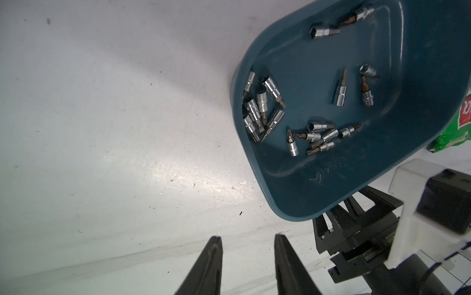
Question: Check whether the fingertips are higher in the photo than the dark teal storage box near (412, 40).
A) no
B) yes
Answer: A)

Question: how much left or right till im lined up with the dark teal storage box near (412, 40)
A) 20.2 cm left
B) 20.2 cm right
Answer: B)

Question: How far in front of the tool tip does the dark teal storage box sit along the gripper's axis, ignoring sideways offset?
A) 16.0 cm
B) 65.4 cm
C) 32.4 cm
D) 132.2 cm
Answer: A)

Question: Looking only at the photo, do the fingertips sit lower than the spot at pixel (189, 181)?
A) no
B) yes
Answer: B)

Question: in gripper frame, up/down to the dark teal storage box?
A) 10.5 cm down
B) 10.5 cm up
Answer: B)

